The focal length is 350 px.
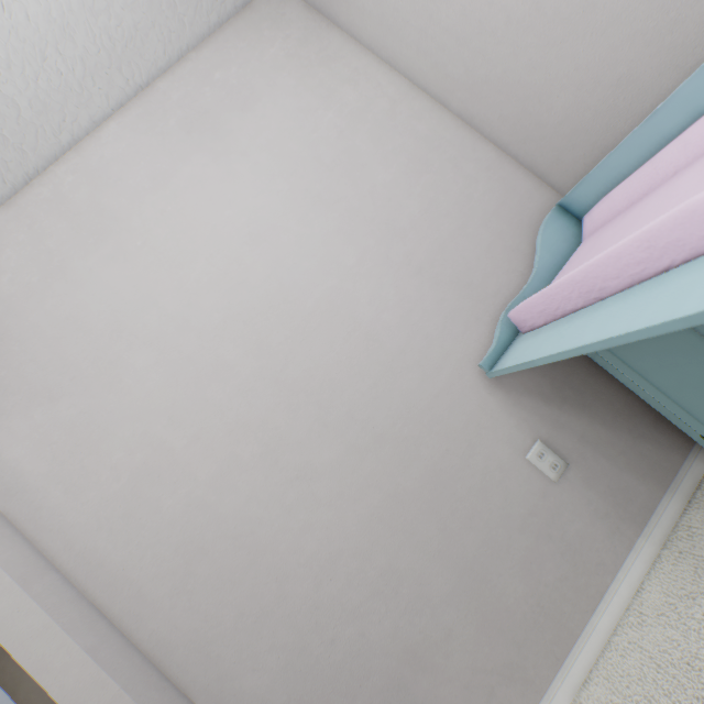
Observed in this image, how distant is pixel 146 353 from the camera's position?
3.92ft

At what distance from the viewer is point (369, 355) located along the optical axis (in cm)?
124

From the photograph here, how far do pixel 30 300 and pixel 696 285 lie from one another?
5.77 ft

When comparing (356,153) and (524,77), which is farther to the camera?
(356,153)

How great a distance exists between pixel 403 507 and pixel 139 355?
3.34 feet

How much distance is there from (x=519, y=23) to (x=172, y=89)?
1.26m

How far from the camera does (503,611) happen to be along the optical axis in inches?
43.8

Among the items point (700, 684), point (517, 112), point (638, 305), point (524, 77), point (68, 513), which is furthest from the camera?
point (517, 112)

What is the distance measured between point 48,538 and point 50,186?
3.96 feet

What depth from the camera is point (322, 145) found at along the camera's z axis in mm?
1383

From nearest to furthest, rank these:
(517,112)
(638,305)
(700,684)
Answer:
(638,305), (700,684), (517,112)

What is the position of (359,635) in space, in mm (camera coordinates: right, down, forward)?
(22, 865, 1075)

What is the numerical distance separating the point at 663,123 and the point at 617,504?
1139 millimetres

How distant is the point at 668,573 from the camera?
1.10 m

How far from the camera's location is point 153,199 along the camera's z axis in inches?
51.2

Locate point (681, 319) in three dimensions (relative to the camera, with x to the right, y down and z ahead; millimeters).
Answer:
(480, -47, 513)

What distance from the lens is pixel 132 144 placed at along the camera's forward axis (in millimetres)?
1337

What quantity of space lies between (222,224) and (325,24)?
3.30 feet

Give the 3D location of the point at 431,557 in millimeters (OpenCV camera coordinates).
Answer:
(256, 657, 1128)

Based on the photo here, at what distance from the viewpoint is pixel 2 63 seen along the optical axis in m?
1.02

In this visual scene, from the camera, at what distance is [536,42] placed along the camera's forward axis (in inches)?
42.0

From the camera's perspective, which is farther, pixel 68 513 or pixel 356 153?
pixel 356 153

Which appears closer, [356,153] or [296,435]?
[296,435]
